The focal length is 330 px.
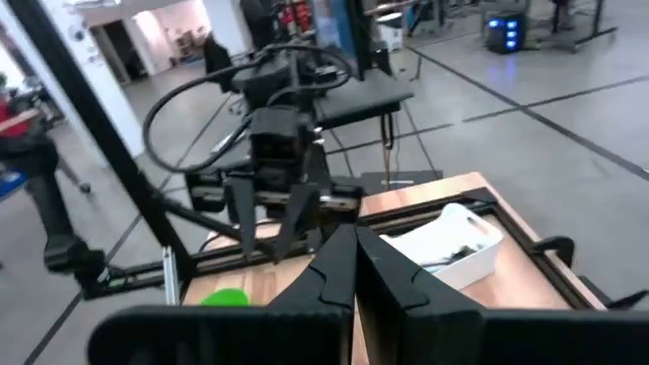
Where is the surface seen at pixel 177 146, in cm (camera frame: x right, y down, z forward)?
(-188.2, -49.5, 417.3)

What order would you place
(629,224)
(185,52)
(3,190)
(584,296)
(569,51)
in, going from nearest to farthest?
1. (584,296)
2. (629,224)
3. (3,190)
4. (569,51)
5. (185,52)

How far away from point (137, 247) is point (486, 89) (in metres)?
3.702

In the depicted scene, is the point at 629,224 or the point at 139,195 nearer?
the point at 139,195

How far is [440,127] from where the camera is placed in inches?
120.05

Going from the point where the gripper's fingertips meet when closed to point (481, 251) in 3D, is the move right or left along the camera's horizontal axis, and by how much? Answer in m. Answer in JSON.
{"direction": "right", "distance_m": 0.255}

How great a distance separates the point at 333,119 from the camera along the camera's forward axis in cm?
112.5

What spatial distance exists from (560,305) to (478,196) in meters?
0.301

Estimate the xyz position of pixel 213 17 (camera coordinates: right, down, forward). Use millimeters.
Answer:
(-1685, -2524, 4905)

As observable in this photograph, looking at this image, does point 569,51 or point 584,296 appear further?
point 569,51

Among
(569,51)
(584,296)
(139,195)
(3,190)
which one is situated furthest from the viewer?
(569,51)

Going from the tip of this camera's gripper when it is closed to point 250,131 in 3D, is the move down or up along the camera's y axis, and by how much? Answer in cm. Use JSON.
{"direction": "up", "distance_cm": 6.9}

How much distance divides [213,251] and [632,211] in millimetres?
2112

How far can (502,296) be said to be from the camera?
56.3 centimetres

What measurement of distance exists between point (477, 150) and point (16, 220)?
4659 mm

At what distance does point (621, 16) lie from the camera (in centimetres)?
439.2

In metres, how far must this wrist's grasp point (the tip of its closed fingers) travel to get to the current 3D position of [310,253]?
0.673

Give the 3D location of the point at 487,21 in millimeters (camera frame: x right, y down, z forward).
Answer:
(2203, -2224, 4420)

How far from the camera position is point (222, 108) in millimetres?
5147

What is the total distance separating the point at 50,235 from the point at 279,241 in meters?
0.734

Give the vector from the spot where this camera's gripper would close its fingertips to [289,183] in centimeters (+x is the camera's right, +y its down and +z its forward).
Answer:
(-4.7, -2.1, 22.3)

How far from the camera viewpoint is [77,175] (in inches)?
159.15

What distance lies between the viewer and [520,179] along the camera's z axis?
7.086 ft

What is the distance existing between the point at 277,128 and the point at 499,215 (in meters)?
0.604

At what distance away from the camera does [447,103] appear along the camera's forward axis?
11.328ft

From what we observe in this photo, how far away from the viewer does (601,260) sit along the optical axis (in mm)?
1533

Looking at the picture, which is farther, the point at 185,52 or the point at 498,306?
the point at 185,52
